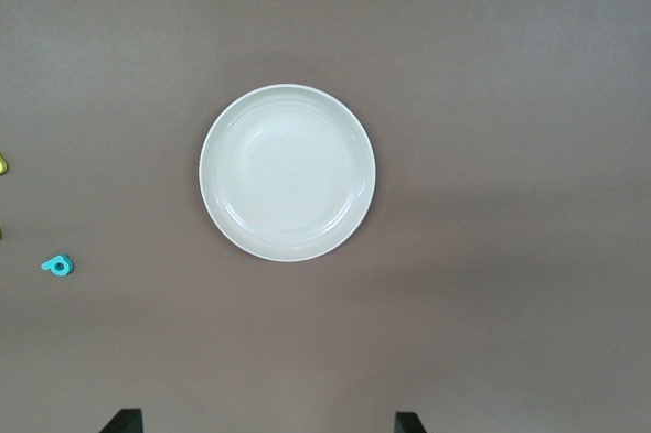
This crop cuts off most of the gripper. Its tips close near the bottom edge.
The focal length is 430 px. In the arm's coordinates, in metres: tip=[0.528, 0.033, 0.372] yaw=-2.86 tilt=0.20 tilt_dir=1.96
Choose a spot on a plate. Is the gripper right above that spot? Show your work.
Plate: pixel (289, 168)
Spot straight below the gripper: (281, 220)
Error right in the picture ~ 0.011 m
Error up in the picture ~ 0.061 m
Picture right, in the arm's axes = (cos(yaw), sin(yaw)) = (cos(-2.86), sin(-2.86)) = (-0.961, -0.278)
Picture up, in the arm's axes = (-sin(yaw), cos(yaw)) = (0.278, -0.961)
Move = error right * picture right + error up * picture up = 0.011 * (-0.961, -0.278) + 0.061 * (0.278, -0.961) = (0.006, -0.062) m
Target = tip + move = (0.528, 0.033) + (0.006, -0.062) = (0.534, -0.029) m
Length of the move = sqrt(0.006**2 + (-0.062)**2) = 0.062 m
Lined up (within 0.02 m)? 0.062 >= 0.02, so no
